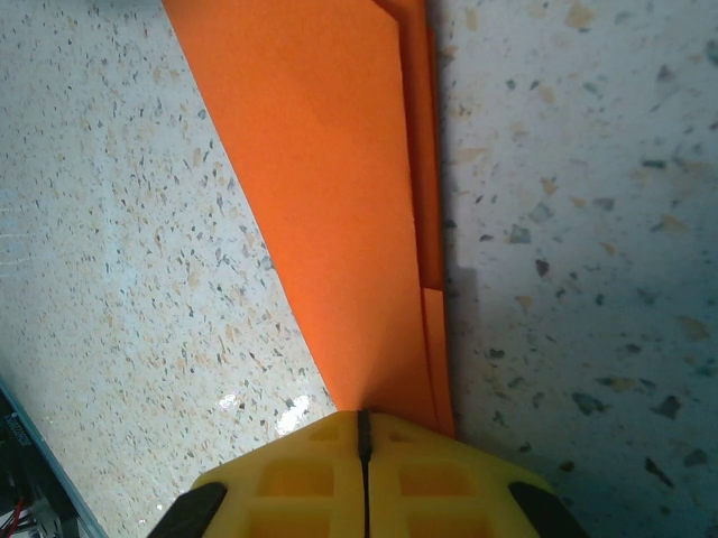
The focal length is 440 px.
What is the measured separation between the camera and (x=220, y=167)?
0.355 feet

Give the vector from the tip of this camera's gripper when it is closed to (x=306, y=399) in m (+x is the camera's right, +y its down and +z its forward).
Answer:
(-0.014, -0.004, 0.014)

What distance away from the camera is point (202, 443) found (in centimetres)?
14.9

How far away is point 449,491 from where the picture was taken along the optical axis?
70 millimetres

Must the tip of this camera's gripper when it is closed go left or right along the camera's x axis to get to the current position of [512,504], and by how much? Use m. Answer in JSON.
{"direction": "right", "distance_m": 0.018}

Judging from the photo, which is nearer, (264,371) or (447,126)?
(447,126)

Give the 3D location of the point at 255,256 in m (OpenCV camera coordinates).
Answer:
(-0.026, -0.004, 0.107)

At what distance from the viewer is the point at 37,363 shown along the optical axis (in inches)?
10.94

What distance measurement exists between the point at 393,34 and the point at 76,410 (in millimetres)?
266

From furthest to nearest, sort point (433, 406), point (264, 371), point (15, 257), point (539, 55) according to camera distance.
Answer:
point (15, 257)
point (264, 371)
point (433, 406)
point (539, 55)

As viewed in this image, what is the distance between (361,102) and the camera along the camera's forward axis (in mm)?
70

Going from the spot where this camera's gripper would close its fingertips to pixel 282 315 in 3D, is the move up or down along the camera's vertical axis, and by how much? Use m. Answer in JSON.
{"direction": "up", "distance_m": 0.025}

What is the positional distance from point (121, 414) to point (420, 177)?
0.189 m

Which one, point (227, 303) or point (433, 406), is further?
point (227, 303)

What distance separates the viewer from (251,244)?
10.7cm

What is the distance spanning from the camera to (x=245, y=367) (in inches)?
4.77

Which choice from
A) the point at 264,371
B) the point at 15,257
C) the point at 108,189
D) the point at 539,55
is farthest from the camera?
the point at 15,257

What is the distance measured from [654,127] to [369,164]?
0.130 feet

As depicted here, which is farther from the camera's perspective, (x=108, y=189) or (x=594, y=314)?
(x=108, y=189)

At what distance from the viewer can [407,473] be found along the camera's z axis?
0.226 feet

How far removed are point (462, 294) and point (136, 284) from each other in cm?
12.6

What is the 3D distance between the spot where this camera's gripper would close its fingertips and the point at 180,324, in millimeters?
78

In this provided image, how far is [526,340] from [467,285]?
1.3 cm

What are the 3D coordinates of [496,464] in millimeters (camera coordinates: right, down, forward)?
(21, 29, 67)

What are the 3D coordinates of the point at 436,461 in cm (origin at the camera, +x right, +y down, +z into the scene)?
(1.2, 3.0, 6.9)

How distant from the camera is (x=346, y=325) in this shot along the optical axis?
8.8 centimetres
